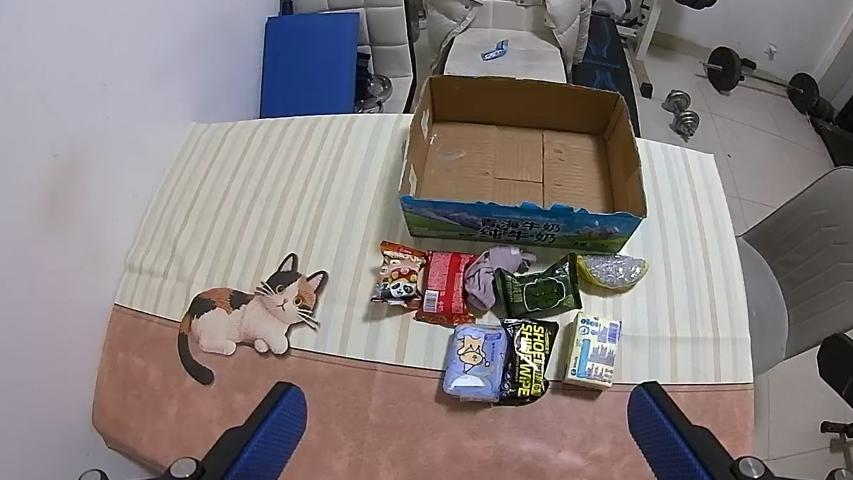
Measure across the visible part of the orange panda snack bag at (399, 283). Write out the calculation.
Real size ≈ 8.3 cm
Edges: (396, 304), (405, 247)
Size in pixels = √((405 - 396)² + (304 - 247)²) = 58 px
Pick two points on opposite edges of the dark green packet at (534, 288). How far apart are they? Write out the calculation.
Real size ≈ 11.3 cm
Edges: (498, 296), (577, 280)
Size in pixels = √((577 - 498)² + (296 - 280)²) = 81 px
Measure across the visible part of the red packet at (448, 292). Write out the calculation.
Real size ≈ 10.1 cm
Edges: (443, 324), (456, 252)
Size in pixels = √((456 - 443)² + (324 - 252)²) = 73 px
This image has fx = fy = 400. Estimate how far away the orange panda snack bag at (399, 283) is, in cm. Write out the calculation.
Distance = focal length · real size / size in pixels = 400 · 8.3 / 58 = 57.2 cm
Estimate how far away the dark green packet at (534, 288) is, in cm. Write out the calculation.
Distance = focal length · real size / size in pixels = 400 · 11.3 / 81 = 55.8 cm
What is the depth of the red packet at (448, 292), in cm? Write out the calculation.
Distance = focal length · real size / size in pixels = 400 · 10.1 / 73 = 55.3 cm
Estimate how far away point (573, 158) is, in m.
0.652
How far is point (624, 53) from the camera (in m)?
1.644
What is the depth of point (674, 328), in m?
0.539
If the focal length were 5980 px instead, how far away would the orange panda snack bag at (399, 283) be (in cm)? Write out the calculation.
Distance = focal length · real size / size in pixels = 5980 · 8.3 / 58 = 855.8 cm
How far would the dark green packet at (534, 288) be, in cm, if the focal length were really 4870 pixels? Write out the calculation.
Distance = focal length · real size / size in pixels = 4870 · 11.3 / 81 = 679.4 cm
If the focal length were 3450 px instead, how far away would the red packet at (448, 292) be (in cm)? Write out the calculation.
Distance = focal length · real size / size in pixels = 3450 · 10.1 / 73 = 477.3 cm
